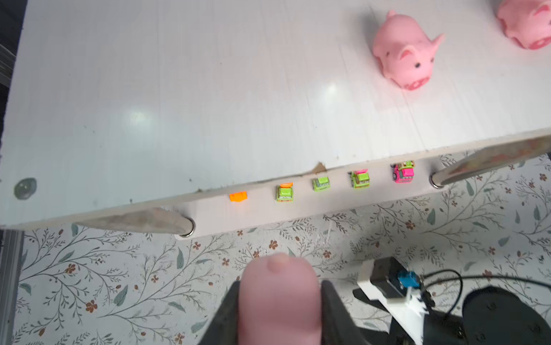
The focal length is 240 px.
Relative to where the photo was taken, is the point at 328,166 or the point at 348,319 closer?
the point at 348,319

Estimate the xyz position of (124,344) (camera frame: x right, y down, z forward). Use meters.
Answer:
(-0.254, 0.268, 0.431)

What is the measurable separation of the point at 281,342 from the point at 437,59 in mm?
201

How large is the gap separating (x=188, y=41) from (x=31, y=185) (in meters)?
0.13

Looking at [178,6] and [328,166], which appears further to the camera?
[178,6]

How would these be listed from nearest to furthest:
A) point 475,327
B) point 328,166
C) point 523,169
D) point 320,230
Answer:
point 328,166
point 475,327
point 320,230
point 523,169

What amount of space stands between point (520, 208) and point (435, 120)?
540 millimetres

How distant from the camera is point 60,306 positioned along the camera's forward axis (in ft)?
1.45

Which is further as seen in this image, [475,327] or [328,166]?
[475,327]

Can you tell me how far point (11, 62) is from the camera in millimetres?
541

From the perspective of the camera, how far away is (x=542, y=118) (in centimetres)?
16.3

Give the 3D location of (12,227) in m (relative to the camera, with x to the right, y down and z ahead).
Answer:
(-0.149, 0.029, 0.142)

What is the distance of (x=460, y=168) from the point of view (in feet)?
1.24

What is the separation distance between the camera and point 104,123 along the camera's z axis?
6.11 inches

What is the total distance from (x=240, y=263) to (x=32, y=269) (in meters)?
0.37

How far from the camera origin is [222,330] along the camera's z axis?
72mm

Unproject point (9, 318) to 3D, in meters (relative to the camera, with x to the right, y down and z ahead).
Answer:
(-0.454, 0.231, 0.438)

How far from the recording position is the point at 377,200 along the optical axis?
0.43 metres

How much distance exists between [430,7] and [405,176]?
0.29m

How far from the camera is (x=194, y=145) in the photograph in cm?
15.2

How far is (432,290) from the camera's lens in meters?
0.46

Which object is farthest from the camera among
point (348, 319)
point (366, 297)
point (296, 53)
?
point (366, 297)

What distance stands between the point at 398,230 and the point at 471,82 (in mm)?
374
